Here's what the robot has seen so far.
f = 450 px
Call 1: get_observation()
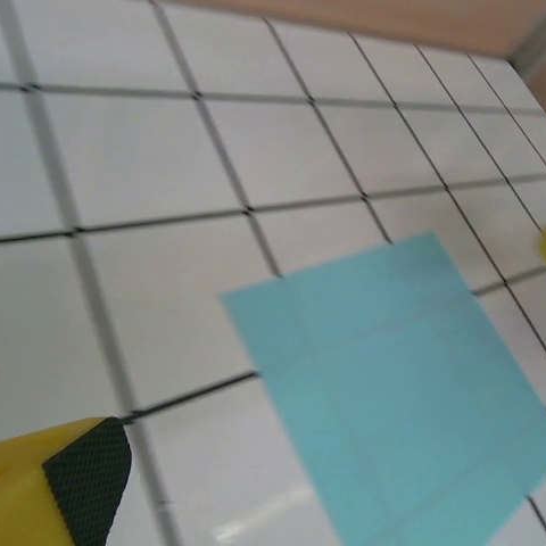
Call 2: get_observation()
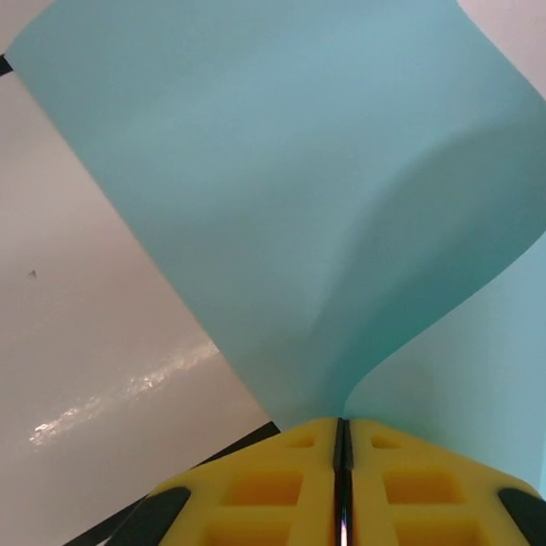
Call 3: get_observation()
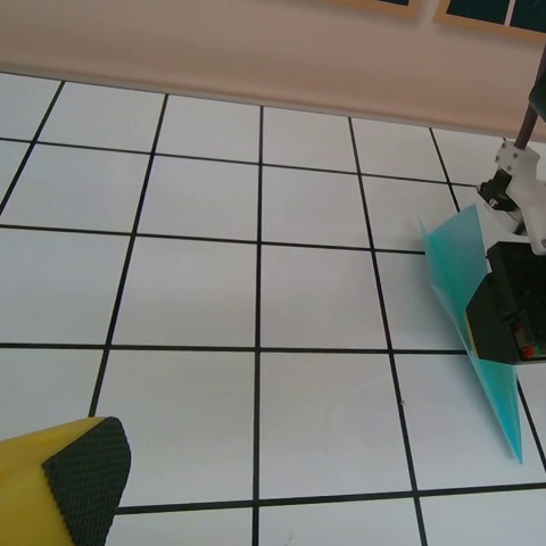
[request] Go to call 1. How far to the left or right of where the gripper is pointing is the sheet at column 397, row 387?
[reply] Right: 1.3 inches
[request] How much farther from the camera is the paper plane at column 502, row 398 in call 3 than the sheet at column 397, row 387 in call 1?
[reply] 1.8 inches
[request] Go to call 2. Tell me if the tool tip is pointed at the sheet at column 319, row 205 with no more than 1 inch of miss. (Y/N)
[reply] N
